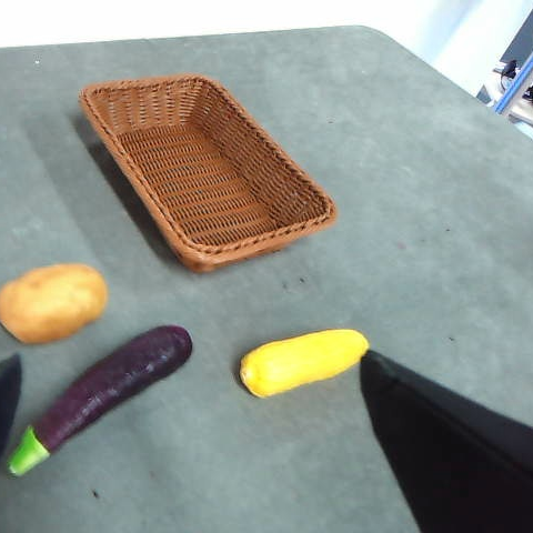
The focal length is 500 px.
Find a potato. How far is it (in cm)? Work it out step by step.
Pixel: (47, 304)
Edges: (42, 266), (61, 338)
Span in the image = √((61 − 42)² + (338 − 266)²) = 74 px
Physical span ≈ 6.2 cm
Distance from the camera = focal length × physical span / span in the image = 500 × 6.2 / 74 = 41.9 cm
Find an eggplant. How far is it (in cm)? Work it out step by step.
Pixel: (160, 350)
Edges: (19, 446), (187, 332)
Span in the image = √((187 − 19)² + (446 − 332)²) = 203 px
Physical span ≈ 15.5 cm
Distance from the camera = focal length × physical span / span in the image = 500 × 15.5 / 203 = 38.2 cm
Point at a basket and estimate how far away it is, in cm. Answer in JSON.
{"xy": [224, 194], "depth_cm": 60.8}
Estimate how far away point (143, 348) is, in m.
0.405
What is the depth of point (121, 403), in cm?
39.2
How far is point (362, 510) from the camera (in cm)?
39.4
